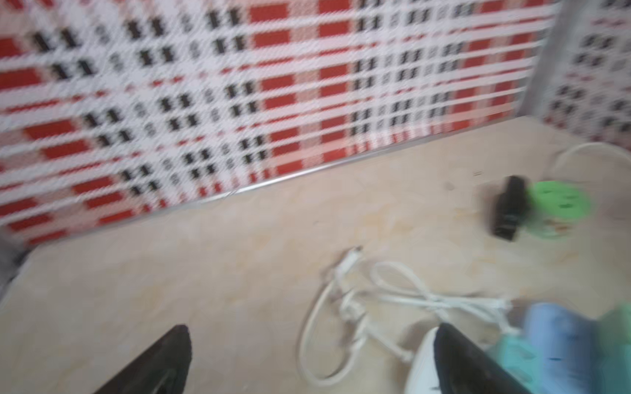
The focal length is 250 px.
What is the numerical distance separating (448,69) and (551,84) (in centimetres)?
30.6

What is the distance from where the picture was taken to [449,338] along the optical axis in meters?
0.085

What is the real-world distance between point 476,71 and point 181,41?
2.106ft

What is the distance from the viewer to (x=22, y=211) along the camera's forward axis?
1.376ft

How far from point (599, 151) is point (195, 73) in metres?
0.808

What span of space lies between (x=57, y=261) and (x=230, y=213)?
281 millimetres

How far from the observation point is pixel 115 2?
1.073ft

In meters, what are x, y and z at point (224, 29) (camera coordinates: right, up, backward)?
(-0.143, 0.246, -0.391)

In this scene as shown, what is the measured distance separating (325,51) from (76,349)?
1.821 ft

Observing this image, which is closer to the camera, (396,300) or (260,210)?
(396,300)

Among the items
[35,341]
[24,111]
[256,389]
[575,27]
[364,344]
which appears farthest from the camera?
[575,27]

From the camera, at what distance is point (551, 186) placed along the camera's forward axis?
1.245ft

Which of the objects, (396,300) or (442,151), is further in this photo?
(442,151)

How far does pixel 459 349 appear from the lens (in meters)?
0.079

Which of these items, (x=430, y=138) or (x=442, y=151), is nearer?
(x=442, y=151)

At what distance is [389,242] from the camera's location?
38.8 cm

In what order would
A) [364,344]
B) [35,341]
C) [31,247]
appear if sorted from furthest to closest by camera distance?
[31,247]
[35,341]
[364,344]

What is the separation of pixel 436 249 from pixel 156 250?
44.2 centimetres

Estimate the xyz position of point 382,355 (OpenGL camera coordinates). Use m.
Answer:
(0.073, -0.162, -0.274)

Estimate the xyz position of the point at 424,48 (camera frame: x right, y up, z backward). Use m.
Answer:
(0.234, 0.297, -0.538)

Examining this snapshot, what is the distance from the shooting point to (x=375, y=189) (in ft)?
1.582

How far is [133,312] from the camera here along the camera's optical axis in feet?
1.080

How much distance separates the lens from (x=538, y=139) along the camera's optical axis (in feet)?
1.893
